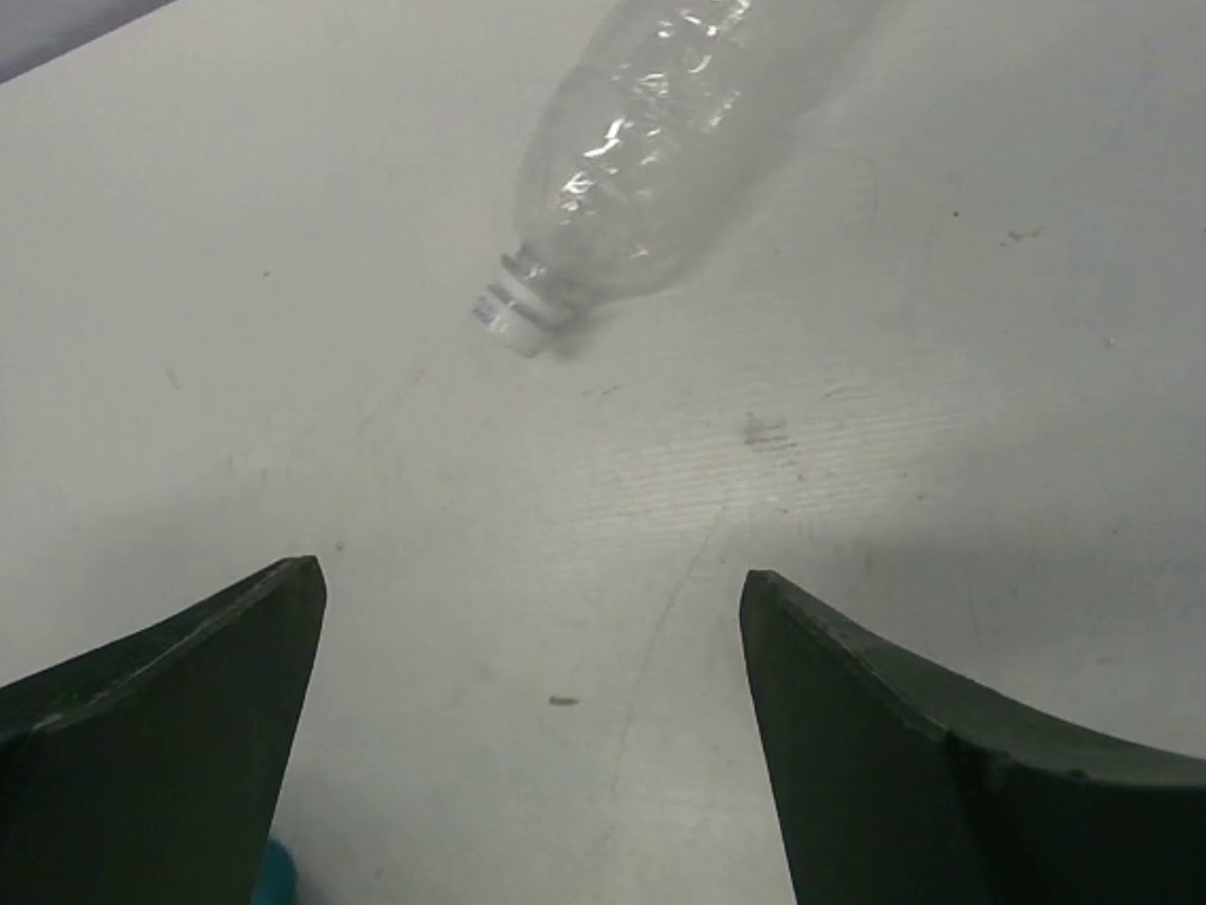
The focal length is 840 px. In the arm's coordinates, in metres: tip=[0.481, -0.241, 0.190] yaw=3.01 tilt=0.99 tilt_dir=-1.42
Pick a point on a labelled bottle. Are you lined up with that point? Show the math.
Labelled bottle: pixel (694, 81)
Going straight down, the gripper lands at: (727, 559)
Error right in the image ≈ -0.010 m
Error up in the image ≈ 0.176 m
Image right, in the arm's axes = (cos(yaw), sin(yaw)) = (cos(3.01), sin(3.01)) = (-0.991, 0.131)
Image up, in the arm's axes = (-sin(yaw), cos(yaw)) = (-0.131, -0.991)
Move = error right × image right + error up × image up = -0.010 × (-0.991, 0.131) + 0.176 × (-0.131, -0.991) = (-0.013, -0.176) m
Goal = tip + move = (0.481, -0.241) + (-0.013, -0.176) = (0.468, -0.417) m
Distance to move = √((-0.013)² + (-0.176)²) = 0.176 m
Lined up (within 0.02 m)? 0.176 ≥ 0.02, so no
